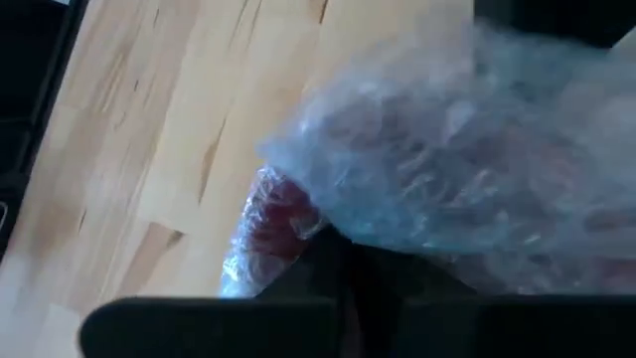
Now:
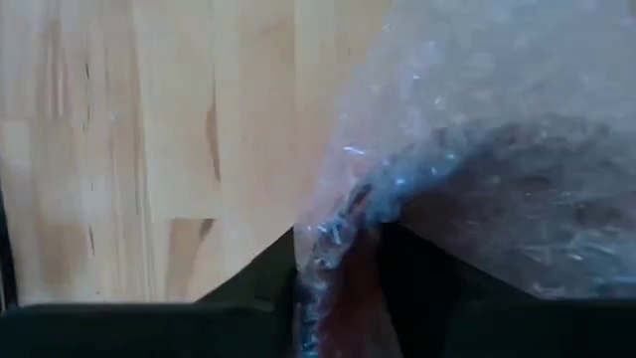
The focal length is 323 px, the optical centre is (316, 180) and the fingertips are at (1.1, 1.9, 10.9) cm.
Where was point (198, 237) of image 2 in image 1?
[165, 246]
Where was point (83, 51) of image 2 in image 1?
[139, 70]
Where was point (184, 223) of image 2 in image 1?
[159, 229]
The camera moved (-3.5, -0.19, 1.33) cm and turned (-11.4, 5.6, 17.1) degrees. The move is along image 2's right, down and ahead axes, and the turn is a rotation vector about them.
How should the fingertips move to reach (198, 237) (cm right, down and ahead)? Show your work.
Same point in image 1: (165, 246)
Lens distortion: small
Without the rotation = (165, 246) rotated by (11.4, -5.6, -17.1) degrees = (149, 230)
Parallax in x = 149 - 198 = -49 px
Pixels from centre = 149 - 316 = -167 px
Depth = (focal length · move right - pixels from centre · move ahead) / parallax = (323 · (-3.5) - (-167) · 1.33) / (-49) = (-1130.5 - (-222.11)) / (-49) = -908.39 / (-49) = 18.5 cm
Right of the camera = (x - centre x) · depth / focal length = (198 - 316) · 18.5 / 323 = -6.8 cm
Down from the camera = (y - centre y) · depth / focal length = (237 - 180) · 18.5 / 323 = 3.3 cm
Offset = (right, down, depth) - fingertips = (-6.8, 3.3, 18.5) - (1.1, 1.9, 10.9) = (-7.9, 1.4, 7.6) cm
Is that point where the fingertips would close? no
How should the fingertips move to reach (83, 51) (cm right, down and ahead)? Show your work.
Same point in image 1: (139, 70)
Lens distortion: small
Without the rotation = (139, 70) rotated by (11.4, -5.6, -17.1) degrees = (40, 56)
Parallax in x = 40 - 83 = -43 px
Pixels from centre = 40 - 316 = -276 px
Depth = (focal length · move right - pixels from centre · move ahead) / parallax = (323 · (-3.5) - (-276) · 1.33) / (-43) = (-1130.5 - (-367.08)) / (-43) = -763.42 / (-43) = 17.8 cm
Right of the camera ≈ -13.0 cm
Down from the camera ≈ -7.2 cm
Offset = (right, down, depth) - fingertips = (-13.0, -7.2, 17.8) - (1.1, 1.9, 10.9) = (-14.1, -9.1, 6.9) cm
Is that point where the fingertips would close? no
